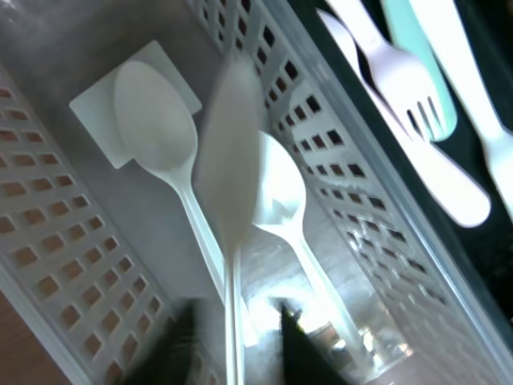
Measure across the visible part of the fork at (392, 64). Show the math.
True size ~ 2.3 cm
Edge pixels: (372, 78), (408, 54)
Apparent size = sqrt((408 - 372)**2 + (78 - 54)**2) = 43 px
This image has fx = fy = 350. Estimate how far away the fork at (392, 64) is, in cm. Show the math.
Depth = focal length * true size / apparent size = 350 * 2.3 / 43 = 18.7 cm
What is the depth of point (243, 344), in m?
0.20
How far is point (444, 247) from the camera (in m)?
0.11
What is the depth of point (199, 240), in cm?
19.8
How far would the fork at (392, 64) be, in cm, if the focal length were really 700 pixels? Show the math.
Depth = focal length * true size / apparent size = 700 * 2.3 / 43 = 37.4 cm
